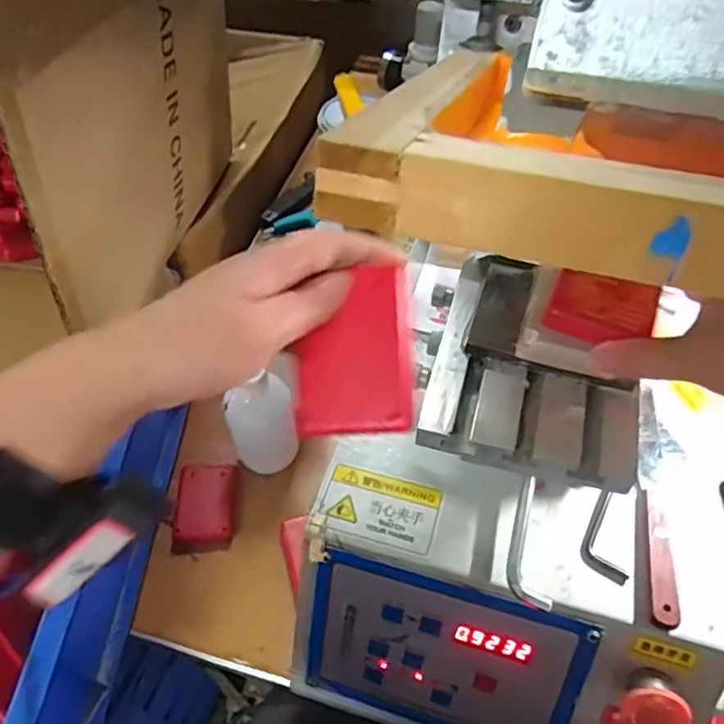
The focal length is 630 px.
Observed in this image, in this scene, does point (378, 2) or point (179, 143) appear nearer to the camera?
point (179, 143)

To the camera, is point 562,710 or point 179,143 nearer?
point 562,710

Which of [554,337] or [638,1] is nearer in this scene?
[638,1]

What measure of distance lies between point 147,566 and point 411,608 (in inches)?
11.38

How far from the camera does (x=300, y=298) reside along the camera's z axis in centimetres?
27.4

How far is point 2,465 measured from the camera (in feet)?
0.817

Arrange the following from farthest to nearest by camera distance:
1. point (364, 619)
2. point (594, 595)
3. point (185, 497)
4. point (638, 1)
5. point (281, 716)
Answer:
point (185, 497) > point (281, 716) > point (364, 619) > point (594, 595) > point (638, 1)

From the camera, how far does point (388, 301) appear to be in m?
0.283

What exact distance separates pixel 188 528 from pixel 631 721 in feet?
1.309

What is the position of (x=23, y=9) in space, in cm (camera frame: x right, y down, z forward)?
(-18.8, -19.6, 34.8)

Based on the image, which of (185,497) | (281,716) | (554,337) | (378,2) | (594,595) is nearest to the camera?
(554,337)

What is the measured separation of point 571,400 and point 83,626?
1.292 ft

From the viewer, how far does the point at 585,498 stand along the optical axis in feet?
1.434

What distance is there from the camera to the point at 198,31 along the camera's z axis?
63.6cm

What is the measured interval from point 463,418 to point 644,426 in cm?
18.7

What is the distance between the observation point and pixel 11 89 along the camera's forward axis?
345mm

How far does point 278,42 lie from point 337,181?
3.217 feet

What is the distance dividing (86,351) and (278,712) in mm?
406

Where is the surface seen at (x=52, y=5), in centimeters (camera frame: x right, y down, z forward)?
(-18.6, -21.4, 37.6)

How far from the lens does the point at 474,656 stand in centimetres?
42.6

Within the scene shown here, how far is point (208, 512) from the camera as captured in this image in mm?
613

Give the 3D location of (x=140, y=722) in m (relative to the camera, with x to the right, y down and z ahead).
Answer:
(-0.299, 0.487, 0.847)

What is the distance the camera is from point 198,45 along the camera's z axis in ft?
2.094
